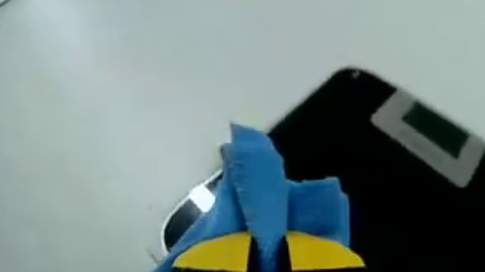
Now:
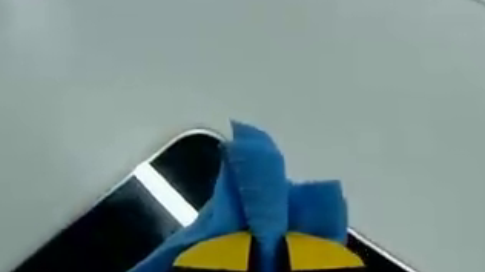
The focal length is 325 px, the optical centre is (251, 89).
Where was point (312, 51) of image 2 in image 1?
[411, 20]
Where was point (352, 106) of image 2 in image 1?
[450, 59]
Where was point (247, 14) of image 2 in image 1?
out of view
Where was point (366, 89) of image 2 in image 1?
[456, 49]
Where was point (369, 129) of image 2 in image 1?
[465, 75]
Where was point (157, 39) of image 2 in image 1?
[284, 4]
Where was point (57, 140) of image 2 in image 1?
[215, 76]
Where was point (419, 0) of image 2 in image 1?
out of view
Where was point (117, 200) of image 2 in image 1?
[298, 116]
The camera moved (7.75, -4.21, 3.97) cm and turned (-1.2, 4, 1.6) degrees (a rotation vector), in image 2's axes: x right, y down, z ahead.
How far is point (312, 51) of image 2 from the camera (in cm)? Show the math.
Same point in image 1: (411, 20)
Lens distortion: too large to triangulate
Depth ≈ 22.3 cm
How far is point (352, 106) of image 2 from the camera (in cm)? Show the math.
Same point in image 1: (450, 59)
Lens distortion: too large to triangulate
Depth ≈ 18.8 cm
